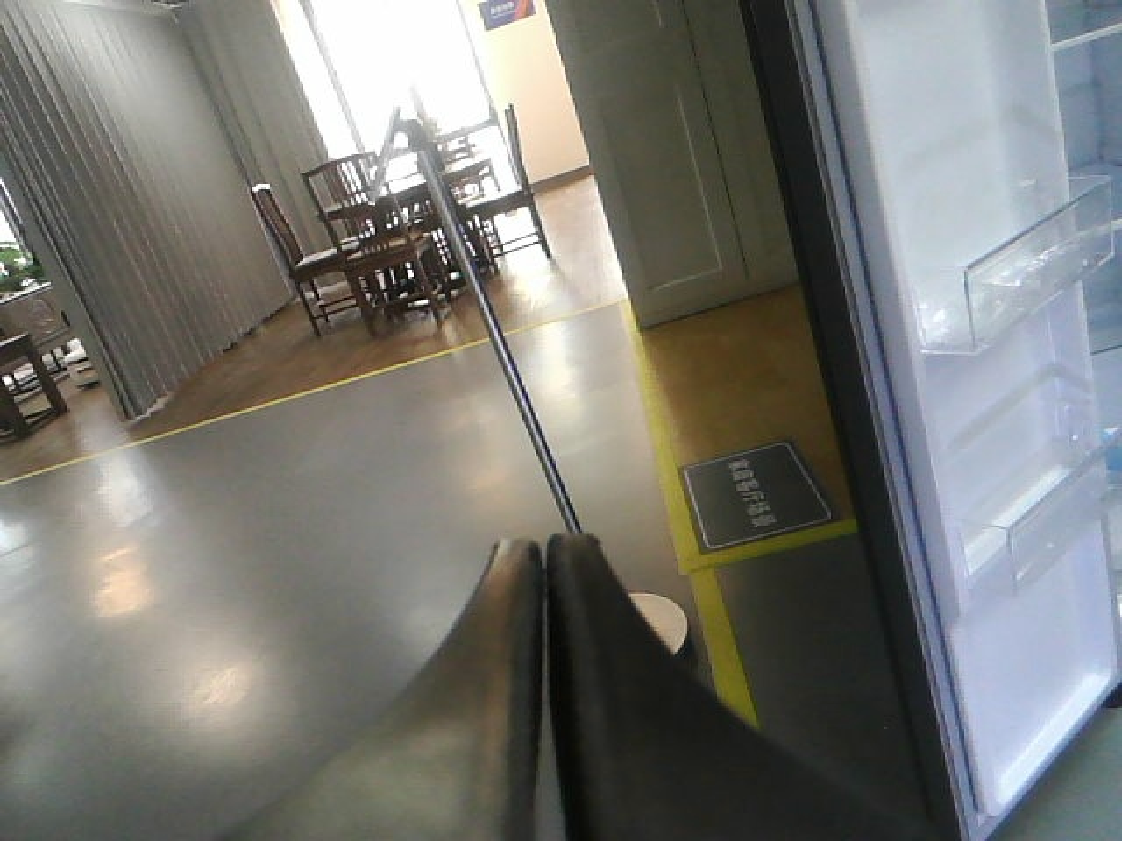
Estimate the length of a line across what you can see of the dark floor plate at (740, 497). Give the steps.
Real span ≈ 29.7 cm
Opposite edges: (692, 511), (814, 478)
Span in pixels = sqrt((814 - 692)^2 + (511 - 478)^2) = 126 px
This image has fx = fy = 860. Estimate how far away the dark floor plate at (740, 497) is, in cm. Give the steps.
Distance from the camera = focal length * real span / span in pixels = 860 * 29.7 / 126 = 202.7 cm
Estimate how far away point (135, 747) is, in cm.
193.9
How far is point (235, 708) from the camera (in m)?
1.95
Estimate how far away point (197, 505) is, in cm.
337.7
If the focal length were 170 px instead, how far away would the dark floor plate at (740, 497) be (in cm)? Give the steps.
Distance from the camera = focal length * real span / span in pixels = 170 * 29.7 / 126 = 40.1 cm
